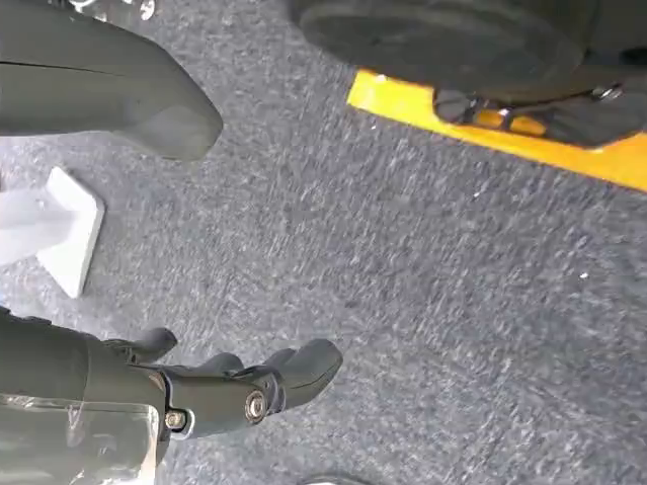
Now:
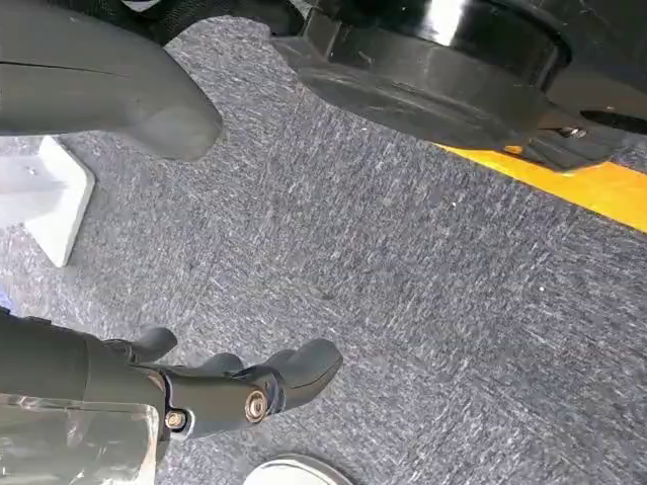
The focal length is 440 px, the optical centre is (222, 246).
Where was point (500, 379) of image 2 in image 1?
[548, 378]
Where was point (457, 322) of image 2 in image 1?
[493, 320]
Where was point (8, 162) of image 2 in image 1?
[19, 196]
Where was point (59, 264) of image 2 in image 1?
[74, 295]
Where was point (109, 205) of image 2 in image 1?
[120, 230]
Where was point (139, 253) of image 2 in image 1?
[153, 277]
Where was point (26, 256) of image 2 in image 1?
[41, 290]
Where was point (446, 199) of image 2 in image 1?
[467, 191]
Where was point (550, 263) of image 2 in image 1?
[589, 247]
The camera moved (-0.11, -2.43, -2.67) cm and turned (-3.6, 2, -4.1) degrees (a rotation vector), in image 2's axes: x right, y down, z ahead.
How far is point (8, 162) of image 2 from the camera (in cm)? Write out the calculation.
Same point in image 1: (19, 196)
Lens distortion: small
Corrected for the turn = (19, 196) rotated by (3.6, -2, 4.1) degrees = (3, 151)
Disparity in y = 151 - 162 = -11 px
Pixels from centre = 151 - 246 = -95 px
Depth = (focal length * move down - pixels from centre * move ahead) / disparity = (440 * (-2.43) - (-95) * (-2.67)) / (-11) = (-1069.2 - 253.65) / (-11) = -1322.85 / (-11) = 120.3 cm
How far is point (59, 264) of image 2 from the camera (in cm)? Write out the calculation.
Same point in image 1: (74, 295)
Lens distortion: small
Corrected for the turn = (74, 295) rotated by (3.6, -2, 4.1) degrees = (55, 256)
Disparity in y = 256 - 264 = -8 px, too small to triangulate
Depth by eye ~ 133.8 cm
